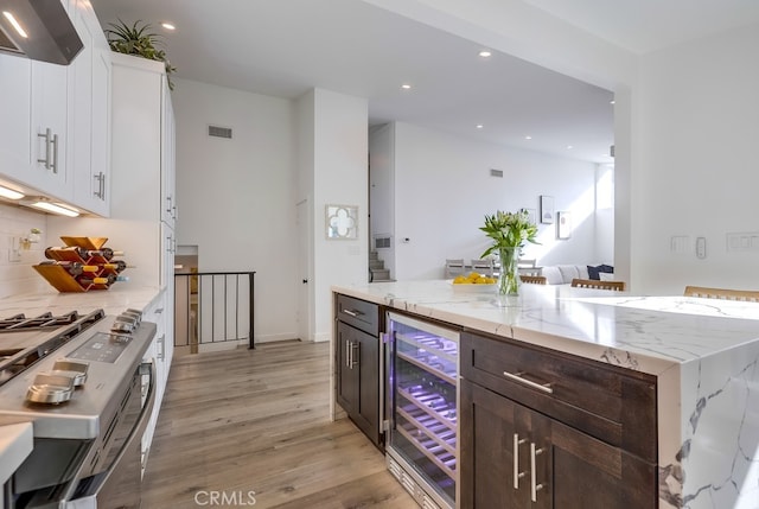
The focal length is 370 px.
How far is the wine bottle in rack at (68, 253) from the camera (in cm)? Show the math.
Endpoints: (45, 253), (85, 256)
True size ≈ 22.7 cm
Size in the image = √((85 - 45)² + (256 - 253)²) = 40 px
Depth = focal length · true size / size in the image = 370 · 22.7 / 40 = 210.0 cm
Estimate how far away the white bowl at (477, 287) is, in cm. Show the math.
Endpoints: (452, 288), (497, 287)
True size ≈ 26.6 cm
Size in the image = √((497 - 452)² + (288 - 287)²) = 45 px
Depth = focal length · true size / size in the image = 370 · 26.6 / 45 = 218.7 cm
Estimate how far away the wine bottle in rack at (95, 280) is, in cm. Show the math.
Endpoints: (75, 279), (117, 279)
True size ≈ 24.7 cm
Size in the image = 117 - 75 = 42 px
Depth = focal length · true size / size in the image = 370 · 24.7 / 42 = 217.6 cm
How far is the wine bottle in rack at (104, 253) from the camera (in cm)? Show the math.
Endpoints: (79, 252), (124, 253)
True size ≈ 27.0 cm
Size in the image = √((124 - 79)² + (253 - 252)²) = 45 px
Depth = focal length · true size / size in the image = 370 · 27.0 / 45 = 222.0 cm
